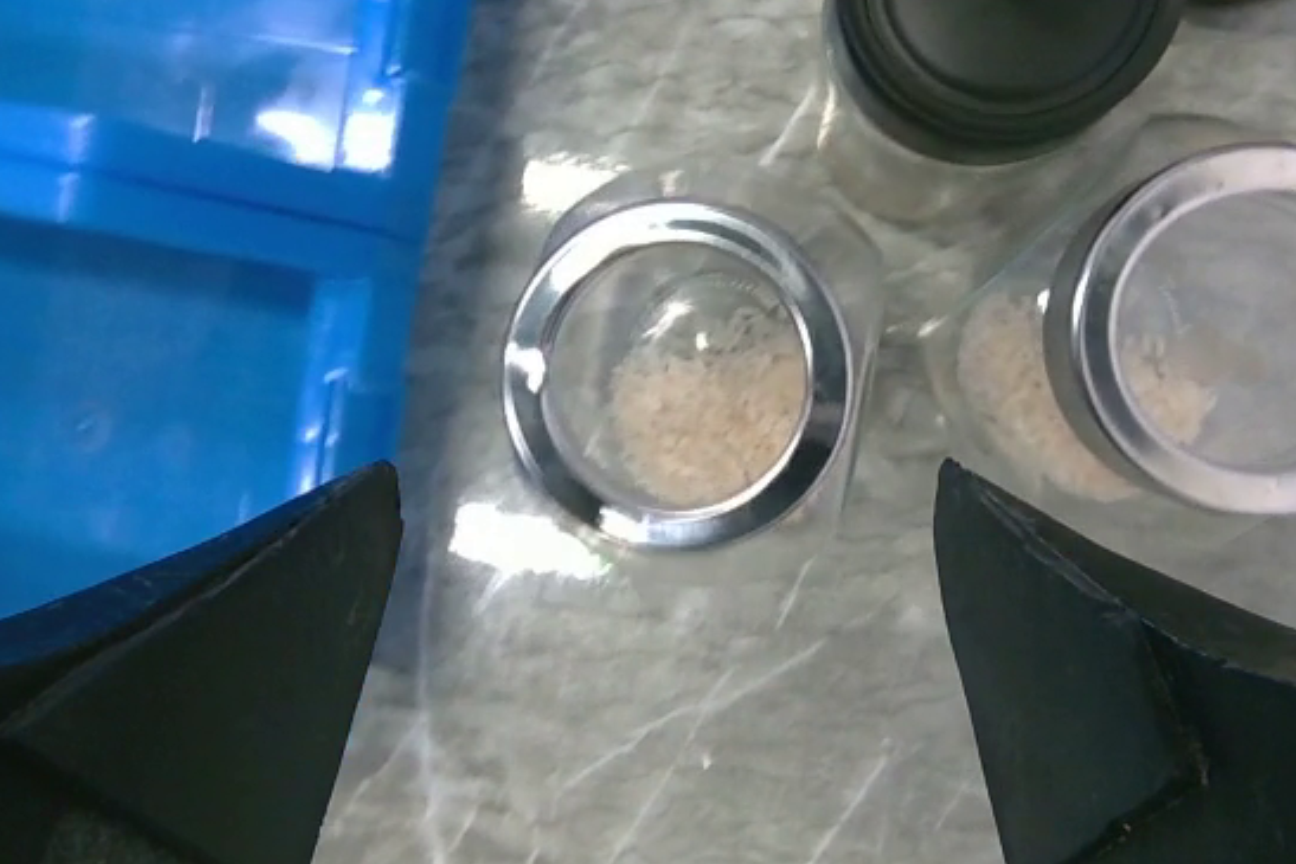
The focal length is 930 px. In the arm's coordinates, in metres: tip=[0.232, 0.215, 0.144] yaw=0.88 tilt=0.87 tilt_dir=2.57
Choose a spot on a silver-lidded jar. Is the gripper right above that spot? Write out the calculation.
Silver-lidded jar: at (676, 370)
Spot straight below the gripper: (743, 431)
Gap right in the image ≈ -0.021 m
Gap up in the image ≈ 0.018 m
Image right, in the arm's axes = (cos(yaw), sin(yaw)) = (cos(0.88), sin(0.88)) = (0.637, 0.771)
Image up, in the arm's axes = (-sin(yaw), cos(yaw)) = (-0.771, 0.637)
Move = gap right · image right + gap up · image up = -0.021 · (0.637, 0.771) + 0.018 · (-0.771, 0.637) = (-0.027, -0.005) m
Goal = tip + move = (0.232, 0.215) + (-0.027, -0.005) = (0.205, 0.210) m
Distance to move = √((-0.027)² + (-0.005)²) = 0.027 m
Lined up (within 0.02 m)? 0.027 ≥ 0.02, so no
